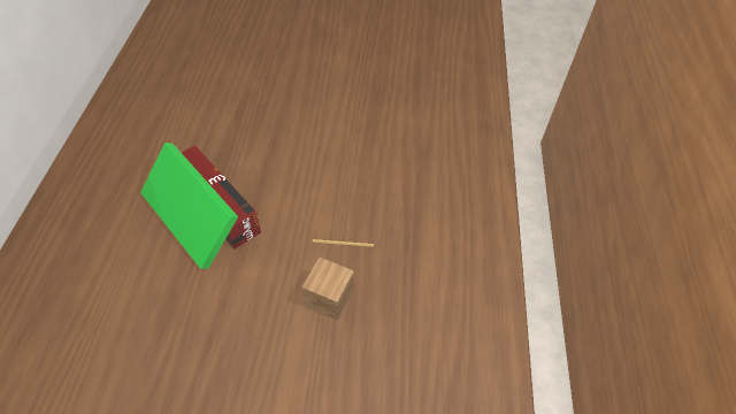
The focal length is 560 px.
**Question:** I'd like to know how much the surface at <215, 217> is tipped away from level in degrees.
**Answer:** 48°

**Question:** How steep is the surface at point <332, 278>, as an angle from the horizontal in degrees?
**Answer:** 0°

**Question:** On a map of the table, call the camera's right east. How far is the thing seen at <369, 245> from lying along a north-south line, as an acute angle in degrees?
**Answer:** 88°

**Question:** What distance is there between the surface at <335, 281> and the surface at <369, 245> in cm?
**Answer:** 8.6 centimeters

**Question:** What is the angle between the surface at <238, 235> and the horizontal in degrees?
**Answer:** 90°

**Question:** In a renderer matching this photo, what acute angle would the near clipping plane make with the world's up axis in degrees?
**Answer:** 52°

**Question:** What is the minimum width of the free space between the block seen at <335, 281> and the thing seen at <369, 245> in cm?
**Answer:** 4.3 centimeters

